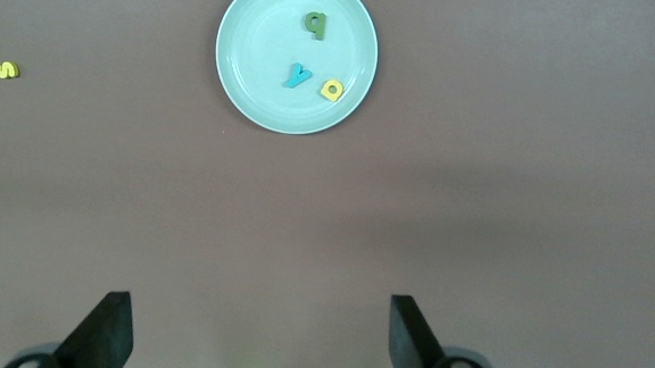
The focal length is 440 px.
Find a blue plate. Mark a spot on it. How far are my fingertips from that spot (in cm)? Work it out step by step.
Where the fingertips would meet: at (264, 304), depth ~ 16.4 cm
Blue plate: at (264, 38), depth ~ 55.3 cm
Forward = object depth - fingertip depth = 55.3 - 16.4 = 38.9 cm
Right of the fingertips ~ -2.6 cm
Down from the fingertips ~ -19.4 cm
Distance = sqrt(forward**2 + right**2 + down**2) = sqrt(38.9**2 + (-2.6)**2 + (-19.4)**2) = 43.5 cm
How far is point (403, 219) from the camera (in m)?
0.619
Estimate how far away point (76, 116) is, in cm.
58.3
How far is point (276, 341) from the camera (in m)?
0.666
